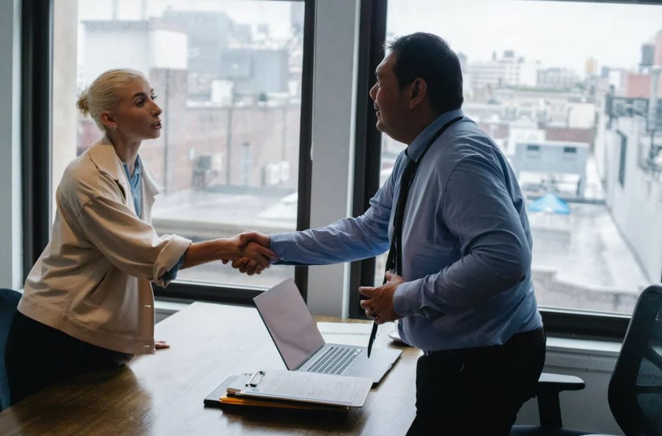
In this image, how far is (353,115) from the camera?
3.08 m

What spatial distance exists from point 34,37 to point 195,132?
869mm

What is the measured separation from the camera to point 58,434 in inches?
64.2

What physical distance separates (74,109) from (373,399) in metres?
2.28

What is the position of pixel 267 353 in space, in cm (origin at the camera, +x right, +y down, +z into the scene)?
(-20, 42, 233)

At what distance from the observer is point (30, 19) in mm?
3393

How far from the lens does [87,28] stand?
136 inches

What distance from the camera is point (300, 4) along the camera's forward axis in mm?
3209

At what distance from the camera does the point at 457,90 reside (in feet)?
6.11

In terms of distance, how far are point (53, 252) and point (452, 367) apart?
1.15m

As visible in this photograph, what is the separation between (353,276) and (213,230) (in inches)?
27.1

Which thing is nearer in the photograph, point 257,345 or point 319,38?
point 257,345

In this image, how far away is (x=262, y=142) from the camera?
10.8 ft

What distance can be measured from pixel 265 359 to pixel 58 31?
2.05 m

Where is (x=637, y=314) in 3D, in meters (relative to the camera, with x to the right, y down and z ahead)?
(0.91, 0.28, 2.22)

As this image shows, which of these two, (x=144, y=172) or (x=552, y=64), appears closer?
(x=144, y=172)

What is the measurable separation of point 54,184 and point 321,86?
1408 millimetres

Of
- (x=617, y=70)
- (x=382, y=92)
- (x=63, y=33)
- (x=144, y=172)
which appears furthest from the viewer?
(x=63, y=33)

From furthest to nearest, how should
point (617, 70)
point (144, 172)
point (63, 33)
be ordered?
point (63, 33) > point (617, 70) > point (144, 172)

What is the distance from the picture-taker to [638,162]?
296 cm

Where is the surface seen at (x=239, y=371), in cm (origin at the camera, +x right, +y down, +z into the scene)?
(-26, 44, 213)

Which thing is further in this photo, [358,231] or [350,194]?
[350,194]

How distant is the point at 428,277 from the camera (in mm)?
1706
